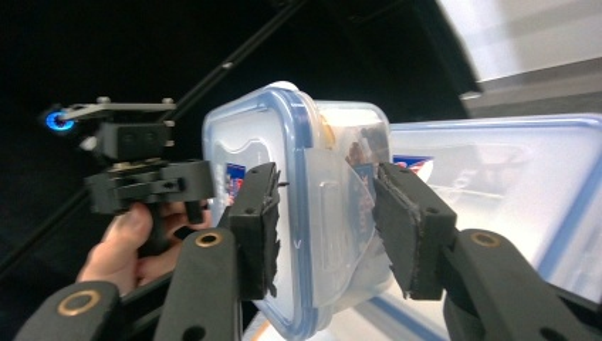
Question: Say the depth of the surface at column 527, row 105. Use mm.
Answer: Around 1496 mm.

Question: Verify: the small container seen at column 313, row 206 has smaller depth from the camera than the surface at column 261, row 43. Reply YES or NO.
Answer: YES.

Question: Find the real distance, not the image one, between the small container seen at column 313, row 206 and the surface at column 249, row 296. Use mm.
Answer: Around 31 mm.

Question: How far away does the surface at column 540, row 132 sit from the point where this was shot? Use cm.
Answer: Around 15 cm.

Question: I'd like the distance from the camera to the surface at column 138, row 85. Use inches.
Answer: Around 42 in.

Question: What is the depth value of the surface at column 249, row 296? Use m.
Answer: Around 0.08 m.

